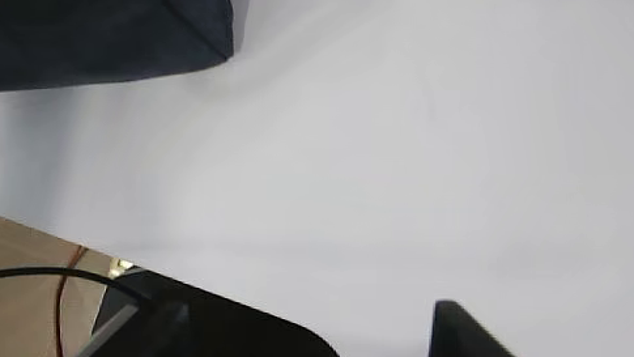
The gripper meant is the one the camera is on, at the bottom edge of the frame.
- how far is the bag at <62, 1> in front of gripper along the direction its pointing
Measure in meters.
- Roughly 0.186 m ahead of the tips.
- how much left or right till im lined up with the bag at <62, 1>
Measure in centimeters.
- 9.8 cm left.
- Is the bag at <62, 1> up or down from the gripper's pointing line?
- It's up.
